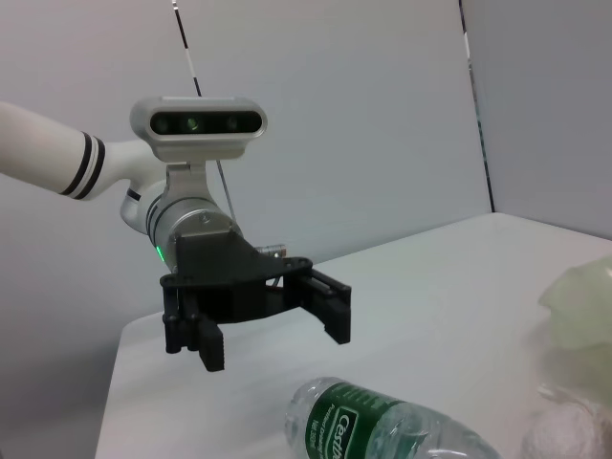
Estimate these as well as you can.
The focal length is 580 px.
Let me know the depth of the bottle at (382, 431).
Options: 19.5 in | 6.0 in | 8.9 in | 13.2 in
13.2 in
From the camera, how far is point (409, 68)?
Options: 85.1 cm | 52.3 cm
85.1 cm
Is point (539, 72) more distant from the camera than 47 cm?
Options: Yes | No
Yes
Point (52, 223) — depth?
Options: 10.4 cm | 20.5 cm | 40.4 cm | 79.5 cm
79.5 cm
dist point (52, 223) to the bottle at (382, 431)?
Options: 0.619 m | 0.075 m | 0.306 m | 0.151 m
0.619 m
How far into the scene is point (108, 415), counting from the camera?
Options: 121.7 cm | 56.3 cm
56.3 cm
